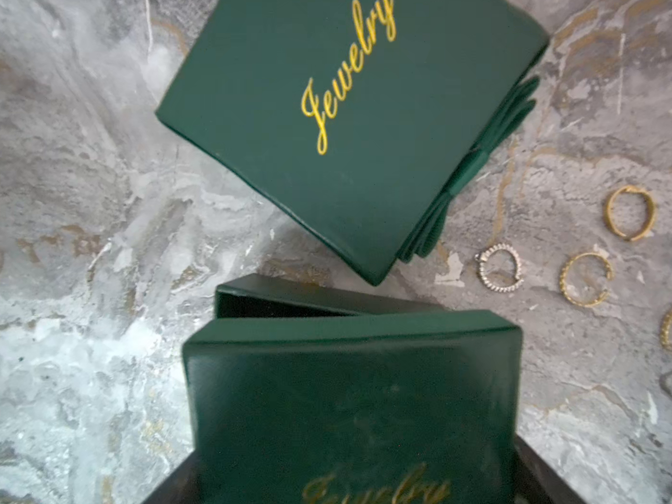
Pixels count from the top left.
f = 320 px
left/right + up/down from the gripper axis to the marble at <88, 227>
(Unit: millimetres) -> It's 120mm to the left and 42mm up in the gripper's frame.
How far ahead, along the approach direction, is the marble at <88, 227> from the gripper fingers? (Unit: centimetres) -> 6.8cm forward.
